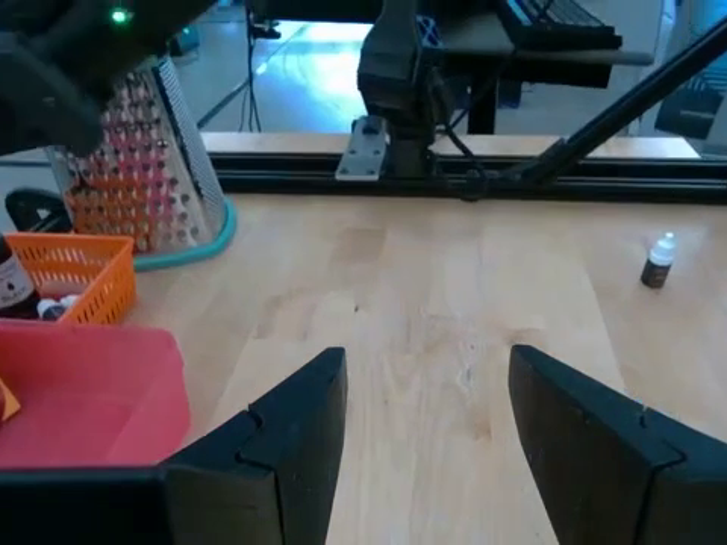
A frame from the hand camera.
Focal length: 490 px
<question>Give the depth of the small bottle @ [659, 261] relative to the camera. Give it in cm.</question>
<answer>39.1 centimeters</answer>
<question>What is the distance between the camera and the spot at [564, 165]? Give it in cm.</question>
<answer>50.2 centimeters</answer>
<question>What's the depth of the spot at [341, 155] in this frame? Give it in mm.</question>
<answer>604 millimeters</answer>
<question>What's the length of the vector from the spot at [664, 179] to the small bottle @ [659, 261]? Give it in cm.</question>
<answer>17.4 centimeters</answer>
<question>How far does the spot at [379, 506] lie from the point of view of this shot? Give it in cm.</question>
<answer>27.4 centimeters</answer>
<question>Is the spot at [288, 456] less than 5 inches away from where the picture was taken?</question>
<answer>Yes</answer>
